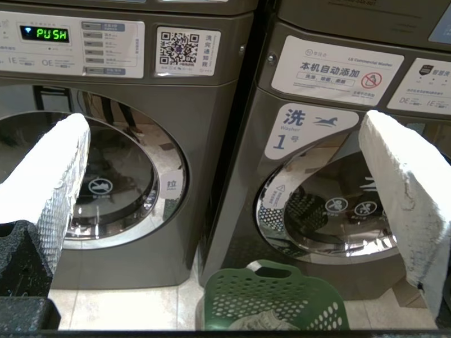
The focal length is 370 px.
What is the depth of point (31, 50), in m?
0.579
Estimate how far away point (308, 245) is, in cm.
102.0
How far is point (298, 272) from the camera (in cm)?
102.9
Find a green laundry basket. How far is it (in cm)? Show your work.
Position in the image: (242, 293)
Endpoints: (204, 294), (339, 295)
Span in pixels = sqrt((339 - 204)^2 + (295 - 294)^2) = 135 px
Actual span ≈ 37.8 cm
Depth = focal length * actual span / span in pixels = 370 * 37.8 / 135 = 103.6 cm
